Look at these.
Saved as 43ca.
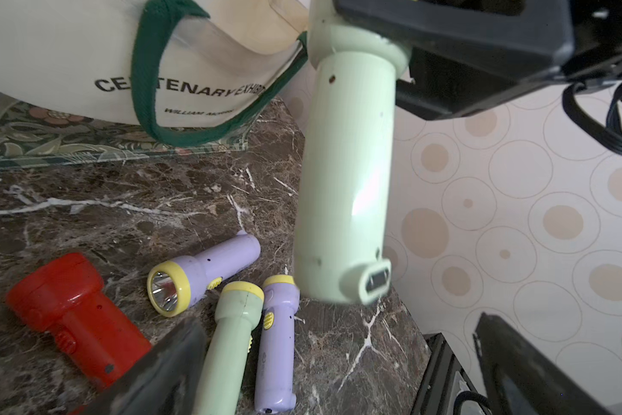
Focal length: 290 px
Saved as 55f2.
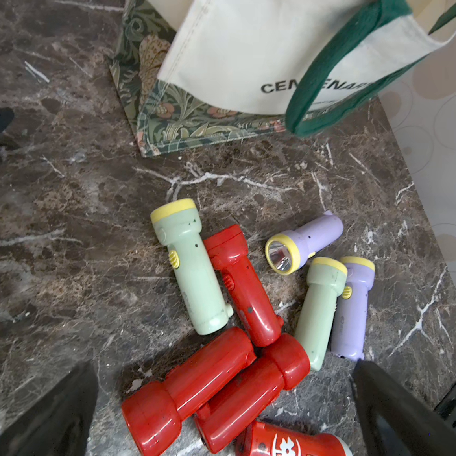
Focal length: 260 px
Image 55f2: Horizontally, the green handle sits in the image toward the right.
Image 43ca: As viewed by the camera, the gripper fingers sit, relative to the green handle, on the right.
